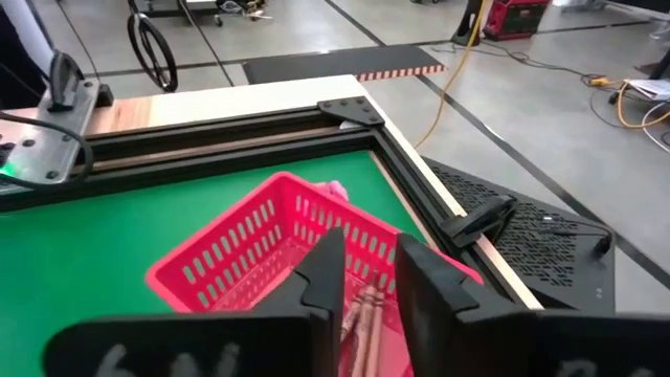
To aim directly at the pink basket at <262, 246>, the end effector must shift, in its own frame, down.
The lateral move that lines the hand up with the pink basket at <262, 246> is 2.5 in left.
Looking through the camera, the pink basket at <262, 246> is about 9.3 in away.
